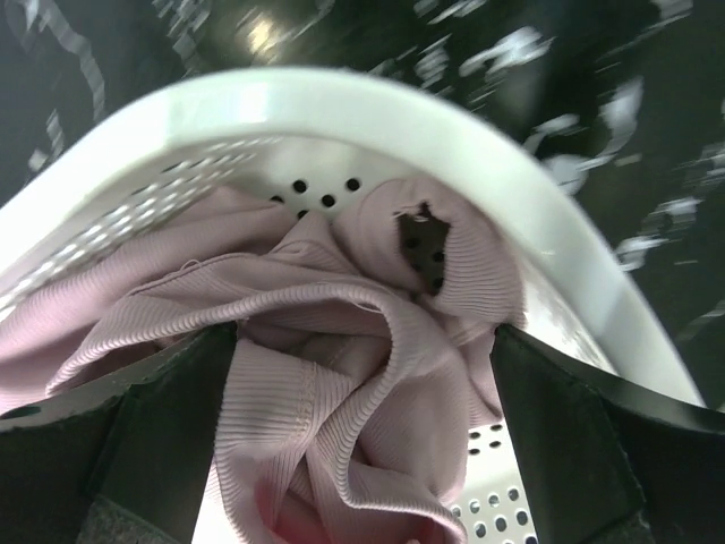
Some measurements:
The sideways direction that takes the gripper away from the white basket seen at <267, 147> is right.
For the white basket seen at <267, 147> versus the pink fabric seen at <358, 390> in the camera frame, the vertical direction is up.
